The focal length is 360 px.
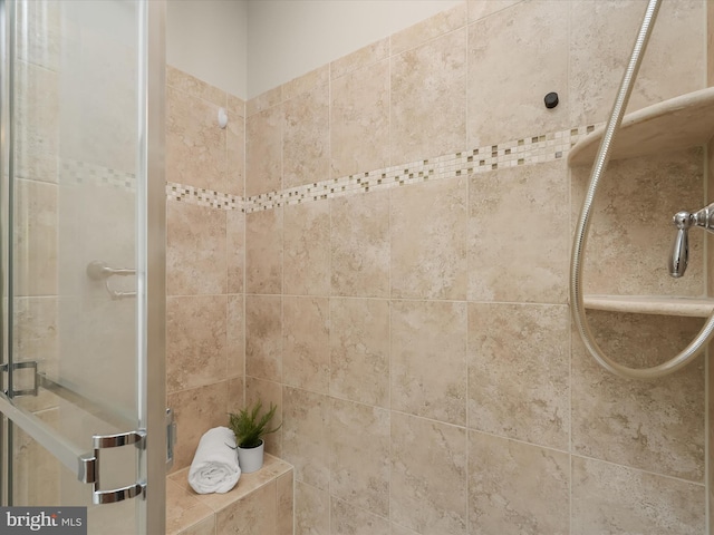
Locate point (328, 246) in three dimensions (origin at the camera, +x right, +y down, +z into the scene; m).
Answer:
(-0.10, -0.08, 1.32)

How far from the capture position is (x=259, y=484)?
1290 mm

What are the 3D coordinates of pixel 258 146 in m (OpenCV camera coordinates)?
(-0.43, -0.53, 1.58)

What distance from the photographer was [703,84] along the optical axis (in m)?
0.75

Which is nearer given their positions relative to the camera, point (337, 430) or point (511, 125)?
point (511, 125)

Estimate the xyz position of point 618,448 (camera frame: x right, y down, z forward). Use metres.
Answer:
(0.60, 0.41, 0.82)

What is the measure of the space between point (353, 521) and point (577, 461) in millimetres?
771

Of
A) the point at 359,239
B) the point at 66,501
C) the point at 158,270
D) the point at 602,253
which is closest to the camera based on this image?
the point at 158,270

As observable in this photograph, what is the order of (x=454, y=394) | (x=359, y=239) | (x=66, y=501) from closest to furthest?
(x=66, y=501)
(x=454, y=394)
(x=359, y=239)

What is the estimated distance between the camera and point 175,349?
1.36m

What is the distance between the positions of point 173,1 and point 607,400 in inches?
75.7

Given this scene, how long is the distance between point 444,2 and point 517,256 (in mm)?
785

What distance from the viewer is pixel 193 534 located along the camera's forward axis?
107 centimetres

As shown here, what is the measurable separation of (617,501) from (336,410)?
0.82 m

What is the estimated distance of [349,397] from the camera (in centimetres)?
125

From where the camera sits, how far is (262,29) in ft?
5.16

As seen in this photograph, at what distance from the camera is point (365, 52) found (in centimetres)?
124

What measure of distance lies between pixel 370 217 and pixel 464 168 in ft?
1.12

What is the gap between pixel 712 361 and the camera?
0.72 meters

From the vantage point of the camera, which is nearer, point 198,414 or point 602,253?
point 602,253

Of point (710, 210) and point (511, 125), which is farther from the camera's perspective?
point (511, 125)

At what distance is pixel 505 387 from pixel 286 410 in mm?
870

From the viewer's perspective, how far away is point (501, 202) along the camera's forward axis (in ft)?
3.19
